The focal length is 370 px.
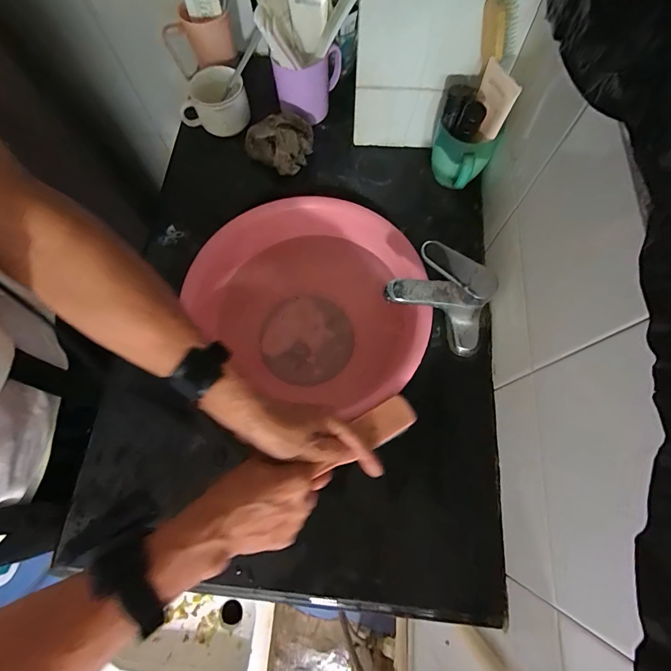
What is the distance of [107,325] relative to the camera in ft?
1.014

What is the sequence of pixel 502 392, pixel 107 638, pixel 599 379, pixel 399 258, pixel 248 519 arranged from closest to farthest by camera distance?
pixel 107 638 < pixel 248 519 < pixel 599 379 < pixel 502 392 < pixel 399 258

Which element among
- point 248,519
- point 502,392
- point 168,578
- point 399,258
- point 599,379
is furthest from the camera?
point 399,258

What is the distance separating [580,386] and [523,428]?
0.076 m

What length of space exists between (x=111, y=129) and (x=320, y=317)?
27.68 inches

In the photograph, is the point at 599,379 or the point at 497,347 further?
the point at 497,347

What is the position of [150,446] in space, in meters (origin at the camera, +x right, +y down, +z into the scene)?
(-0.232, 0.137, 0.455)

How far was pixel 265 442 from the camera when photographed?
35.0 cm

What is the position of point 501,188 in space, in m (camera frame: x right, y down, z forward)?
(0.258, -0.231, 0.573)

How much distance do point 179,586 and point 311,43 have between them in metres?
0.695

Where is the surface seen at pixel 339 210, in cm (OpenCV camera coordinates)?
(0.6, -19.3, 55.7)

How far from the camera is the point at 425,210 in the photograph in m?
0.568

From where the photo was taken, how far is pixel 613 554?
354mm

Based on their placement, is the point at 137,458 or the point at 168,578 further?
the point at 137,458

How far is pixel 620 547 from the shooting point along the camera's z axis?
1.158 ft

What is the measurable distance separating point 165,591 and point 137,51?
884 millimetres

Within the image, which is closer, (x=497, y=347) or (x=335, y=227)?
(x=497, y=347)

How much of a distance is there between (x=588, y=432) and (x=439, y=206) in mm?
361

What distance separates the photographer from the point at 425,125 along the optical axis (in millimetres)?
547

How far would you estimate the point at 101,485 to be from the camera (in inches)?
17.73

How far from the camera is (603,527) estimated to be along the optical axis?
36.5cm

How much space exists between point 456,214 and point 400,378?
0.275 m

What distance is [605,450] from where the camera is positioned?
385mm
